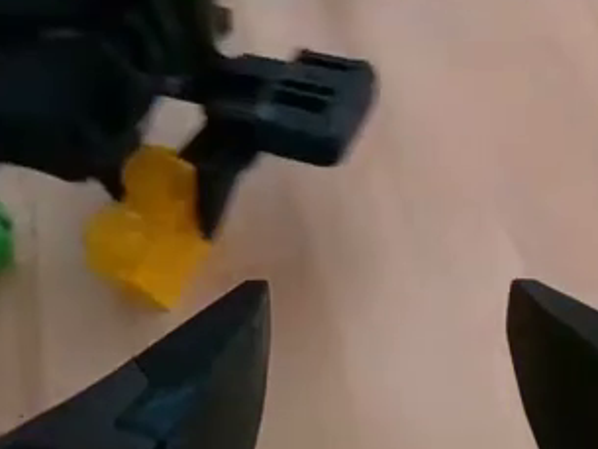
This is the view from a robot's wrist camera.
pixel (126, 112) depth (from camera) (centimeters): 21
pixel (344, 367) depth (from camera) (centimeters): 29
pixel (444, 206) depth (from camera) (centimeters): 31
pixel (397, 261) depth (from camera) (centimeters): 31
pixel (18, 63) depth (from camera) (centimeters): 20
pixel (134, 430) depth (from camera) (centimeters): 6
